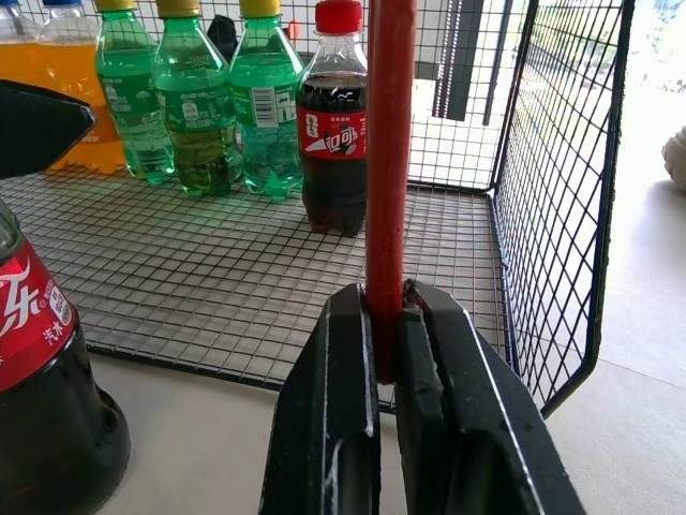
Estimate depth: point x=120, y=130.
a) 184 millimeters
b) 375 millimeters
b) 375 millimeters
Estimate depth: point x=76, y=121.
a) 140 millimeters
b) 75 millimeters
a) 140 millimeters
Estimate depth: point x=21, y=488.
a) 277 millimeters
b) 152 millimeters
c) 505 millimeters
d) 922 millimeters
b) 152 millimeters
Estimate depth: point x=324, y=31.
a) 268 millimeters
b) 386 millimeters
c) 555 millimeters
a) 268 millimeters
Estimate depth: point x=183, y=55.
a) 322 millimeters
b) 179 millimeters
a) 322 millimeters
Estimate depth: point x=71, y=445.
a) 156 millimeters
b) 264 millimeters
a) 156 millimeters
